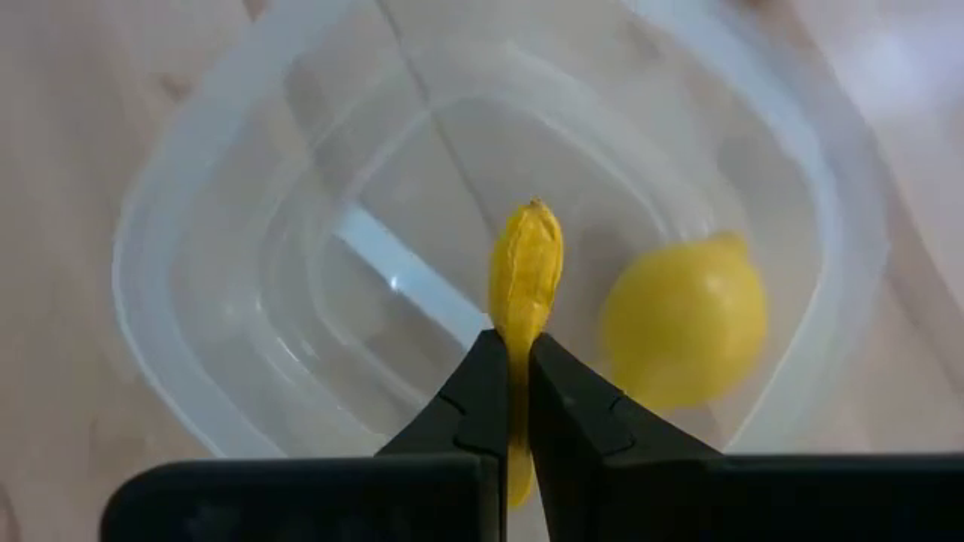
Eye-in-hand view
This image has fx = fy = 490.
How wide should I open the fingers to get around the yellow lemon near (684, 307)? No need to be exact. That'd be about 5 centimeters.
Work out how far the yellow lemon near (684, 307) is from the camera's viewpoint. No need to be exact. 14 centimeters, roughly.
